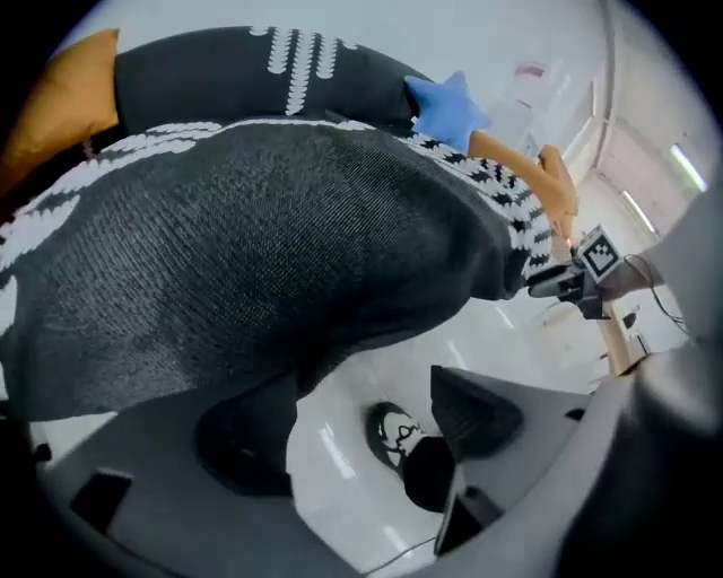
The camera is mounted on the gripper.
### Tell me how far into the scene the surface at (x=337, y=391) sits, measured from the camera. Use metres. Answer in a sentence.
The distance from the camera to the surface at (x=337, y=391) is 0.269m.

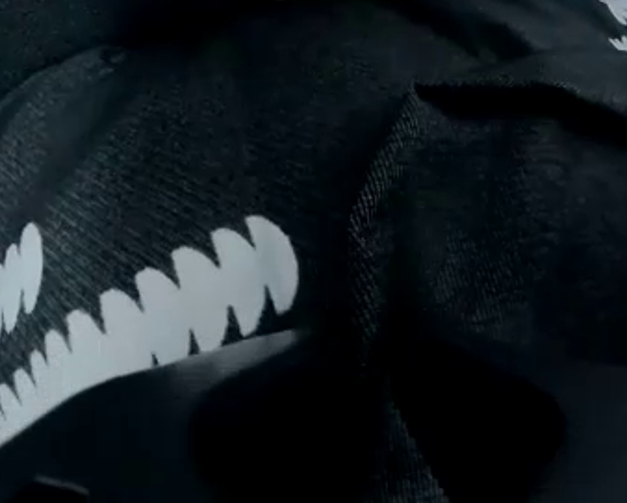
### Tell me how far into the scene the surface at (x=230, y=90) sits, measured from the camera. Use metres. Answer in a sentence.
The distance from the camera to the surface at (x=230, y=90) is 0.133m.

